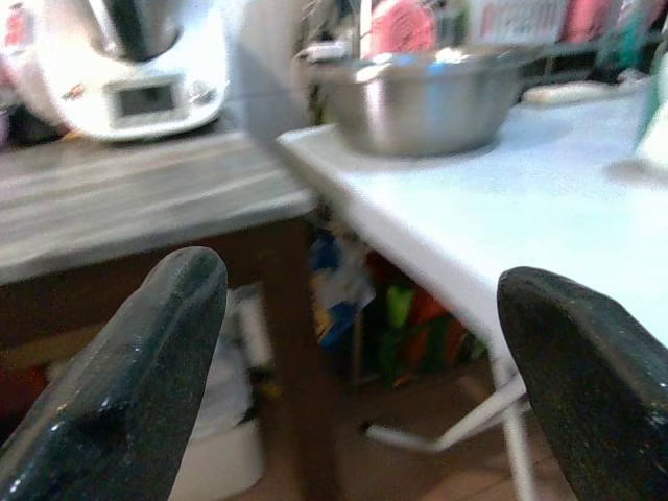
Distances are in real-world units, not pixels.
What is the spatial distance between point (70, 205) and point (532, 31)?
848mm

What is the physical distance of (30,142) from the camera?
0.796 metres

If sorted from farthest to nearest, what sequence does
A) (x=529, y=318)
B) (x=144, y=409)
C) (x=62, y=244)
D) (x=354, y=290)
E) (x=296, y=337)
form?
(x=354, y=290) > (x=296, y=337) > (x=62, y=244) > (x=529, y=318) > (x=144, y=409)

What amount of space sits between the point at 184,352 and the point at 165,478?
0.83 inches

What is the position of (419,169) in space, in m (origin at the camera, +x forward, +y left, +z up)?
(0.453, -0.087, 0.087)

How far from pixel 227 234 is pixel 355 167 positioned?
17.2cm

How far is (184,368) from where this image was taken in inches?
2.90

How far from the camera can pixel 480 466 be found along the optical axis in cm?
92.0

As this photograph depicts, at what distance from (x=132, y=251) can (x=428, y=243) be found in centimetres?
25.4

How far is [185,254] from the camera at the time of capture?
9.1cm

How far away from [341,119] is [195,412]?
47.1 cm

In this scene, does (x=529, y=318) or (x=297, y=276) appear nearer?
(x=529, y=318)

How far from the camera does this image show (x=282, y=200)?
408 mm

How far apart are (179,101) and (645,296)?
69.8 cm

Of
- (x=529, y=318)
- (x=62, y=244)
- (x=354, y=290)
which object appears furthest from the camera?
(x=354, y=290)

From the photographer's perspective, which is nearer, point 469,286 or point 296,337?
point 469,286

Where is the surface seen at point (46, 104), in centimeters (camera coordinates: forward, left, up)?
(83.1, 57.9, 29.0)

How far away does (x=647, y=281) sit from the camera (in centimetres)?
23.6

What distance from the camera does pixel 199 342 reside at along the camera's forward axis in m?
0.082

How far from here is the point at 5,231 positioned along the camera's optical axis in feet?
1.325

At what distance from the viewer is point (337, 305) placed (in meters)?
0.843

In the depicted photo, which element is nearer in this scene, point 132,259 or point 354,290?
point 132,259

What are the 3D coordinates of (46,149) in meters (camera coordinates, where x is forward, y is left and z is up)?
(0.747, 0.520, 0.180)
